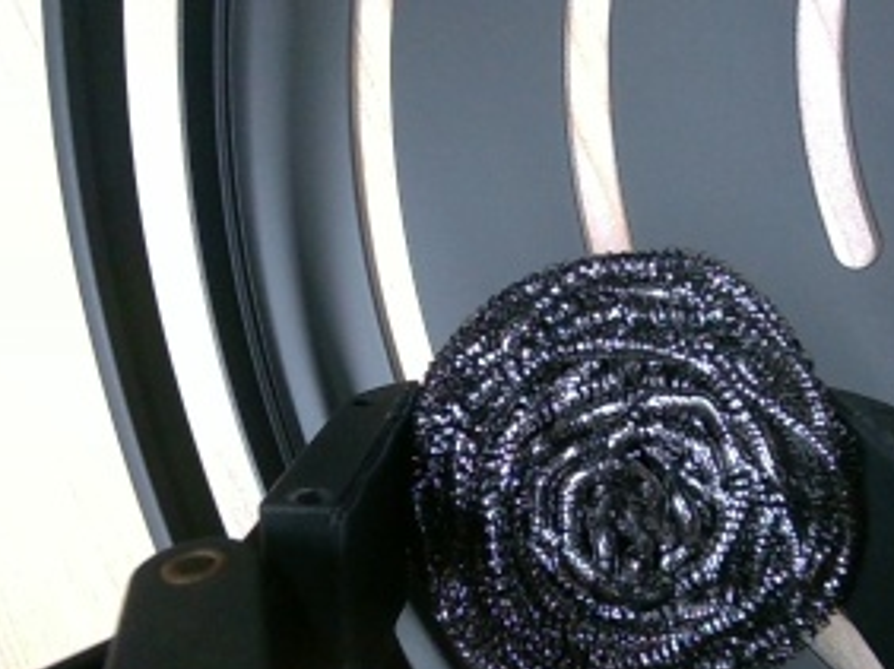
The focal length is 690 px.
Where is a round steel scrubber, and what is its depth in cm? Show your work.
Pixel: (635, 505)
Opposite edges: (416, 498), (846, 473)
Span in pixels = sqrt((846 - 416)**2 + (498 - 473)**2) = 431 px
Real span ~ 4.5 cm
Depth = focal length * real span / span in pixels = 690 * 4.5 / 431 = 7.2 cm
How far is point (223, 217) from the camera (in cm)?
13.2
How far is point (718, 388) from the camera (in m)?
0.066
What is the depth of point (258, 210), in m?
0.130
